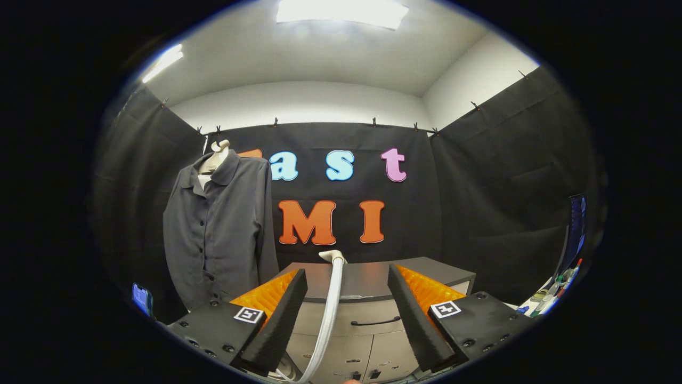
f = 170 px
Q1. depth from camera for point (232, 245)
A1. That's 16.2 inches.

Q2. Which is farther from the spot the photo was taken from, point (288, 107) or point (212, 208)?
A2. Point (288, 107) is the more distant one.

Q3. What is the direct line distance between the dark grey button-up shirt seen at (218, 229) and point (212, 208)?
A3. My estimate is 3.2 inches.

Q4. How far do you reckon point (261, 198) is from the grey cabinet seen at (373, 320)?
A4. About 19.1 inches apart.

Q5. How far is the grey cabinet seen at (373, 320) from me, looking through this camera?
A5. Its depth is about 12.1 inches.

Q6. For this image, is the camera closer to point (335, 75) or not, when compared with point (261, 198)? True or false?
A6. false

Q7. Distance of the dark grey button-up shirt seen at (218, 229) from the lens?
A7. Roughly 16.5 inches from the viewpoint.

Q8. Estimate depth: point (227, 99).
A8. Depth: 74.8 inches.

